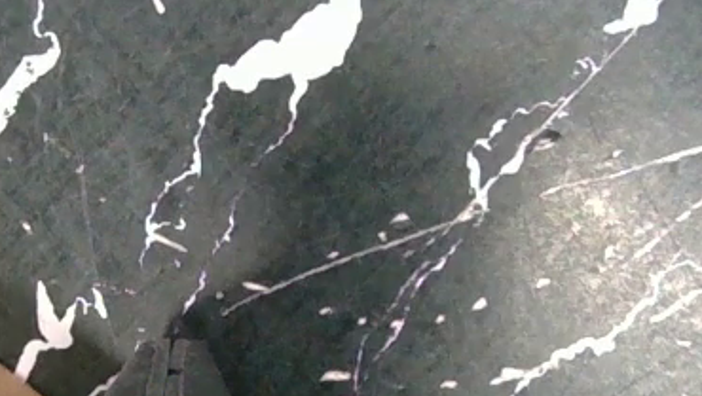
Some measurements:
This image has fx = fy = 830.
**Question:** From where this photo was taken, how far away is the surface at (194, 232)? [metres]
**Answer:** Roughly 0.149 metres

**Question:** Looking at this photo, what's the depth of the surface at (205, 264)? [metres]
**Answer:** Roughly 0.149 metres

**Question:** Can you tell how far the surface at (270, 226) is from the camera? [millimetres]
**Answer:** Roughly 147 millimetres

